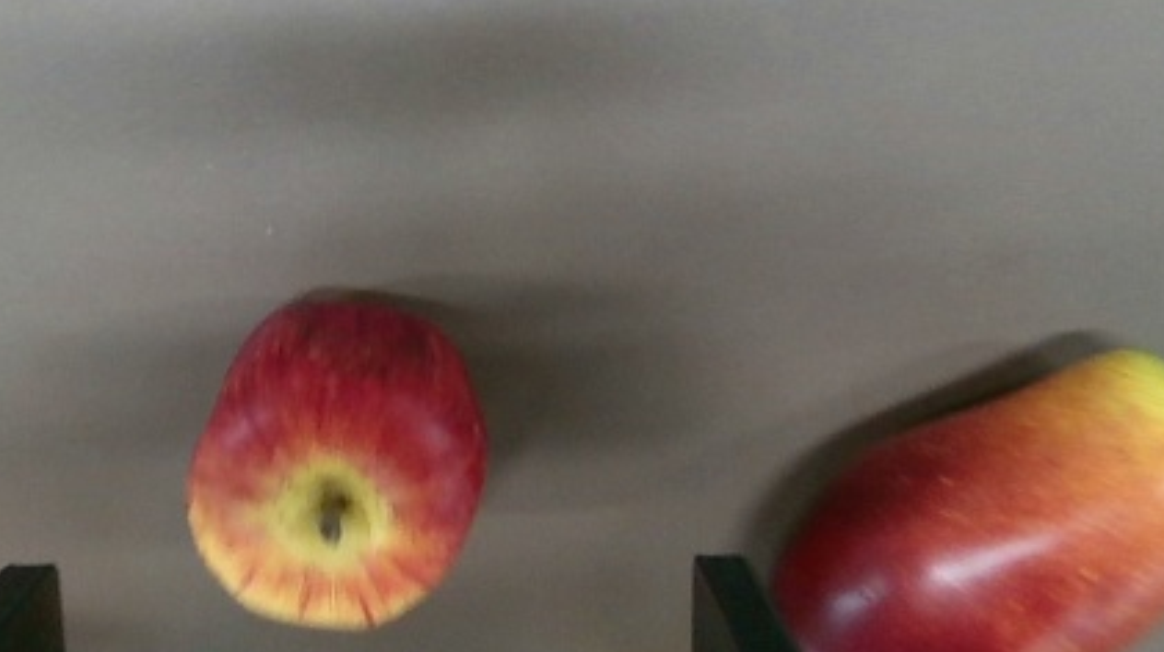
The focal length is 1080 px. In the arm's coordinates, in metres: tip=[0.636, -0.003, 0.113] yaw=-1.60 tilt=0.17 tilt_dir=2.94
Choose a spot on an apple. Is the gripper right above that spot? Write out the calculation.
Apple: at (338, 457)
Where the gripper would land: (413, 380)
Error right in the image ≈ -0.016 m
Error up in the image ≈ -0.011 m
Image right, in the arm's axes = (cos(yaw), sin(yaw)) = (cos(-1.60), sin(-1.60)) = (-0.029, -1.000)
Image up, in the arm's axes = (-sin(yaw), cos(yaw)) = (1.000, -0.029)
Move = error right × image right + error up × image up = -0.016 × (-0.029, -1.000) + (-0.011) × (1.000, -0.029) = (-0.011, 0.016) m
Goal = tip + move = (0.636, -0.003) + (-0.011, 0.016) = (0.625, 0.013) m
Distance to move = √((-0.011)² + 0.016²) = 0.019 m
Lined up (within 0.02 m)? 0.019 < 0.02, so yes
